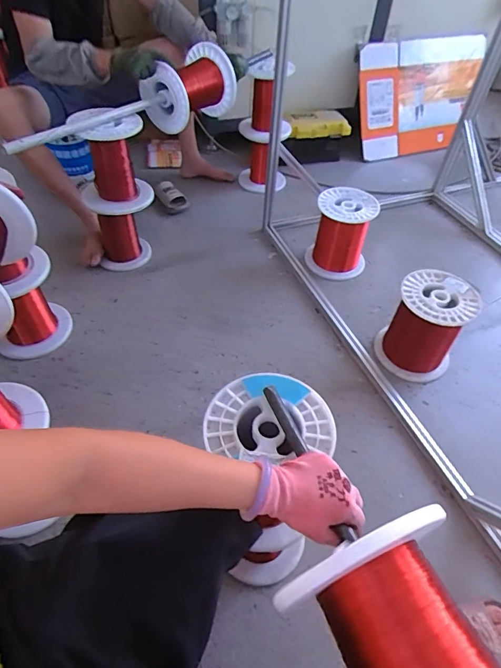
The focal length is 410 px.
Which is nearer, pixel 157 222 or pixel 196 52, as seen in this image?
pixel 196 52

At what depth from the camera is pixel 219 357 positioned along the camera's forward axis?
3.800ft

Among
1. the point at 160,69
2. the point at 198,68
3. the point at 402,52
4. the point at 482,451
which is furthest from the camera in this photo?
the point at 402,52

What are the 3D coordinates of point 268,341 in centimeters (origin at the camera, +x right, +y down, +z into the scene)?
(5.2, 2.3, 119.9)

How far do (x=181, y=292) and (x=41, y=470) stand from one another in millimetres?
1037

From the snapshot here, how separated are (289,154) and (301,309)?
2.809 ft

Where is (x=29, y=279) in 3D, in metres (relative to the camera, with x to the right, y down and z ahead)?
(-0.544, -0.135, 0.999)

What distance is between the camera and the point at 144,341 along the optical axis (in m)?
1.17

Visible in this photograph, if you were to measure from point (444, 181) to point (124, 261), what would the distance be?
1.36m

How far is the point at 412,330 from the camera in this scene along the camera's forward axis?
1.06 meters

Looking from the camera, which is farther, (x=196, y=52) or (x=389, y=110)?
(x=389, y=110)

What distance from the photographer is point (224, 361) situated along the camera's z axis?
115.7cm

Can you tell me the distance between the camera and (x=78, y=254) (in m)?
1.47

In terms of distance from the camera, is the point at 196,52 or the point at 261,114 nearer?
the point at 196,52

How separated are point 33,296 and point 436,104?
199.8 cm

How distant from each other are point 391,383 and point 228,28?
145.1cm

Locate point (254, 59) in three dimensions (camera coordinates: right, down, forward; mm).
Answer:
(16, -958, 1412)

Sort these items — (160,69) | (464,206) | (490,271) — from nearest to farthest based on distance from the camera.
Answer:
1. (160,69)
2. (490,271)
3. (464,206)

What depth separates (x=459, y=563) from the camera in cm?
85.7

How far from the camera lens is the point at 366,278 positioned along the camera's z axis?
1398mm

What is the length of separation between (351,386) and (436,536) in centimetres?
38.7

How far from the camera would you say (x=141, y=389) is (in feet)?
3.50

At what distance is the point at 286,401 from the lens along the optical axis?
1.817 feet
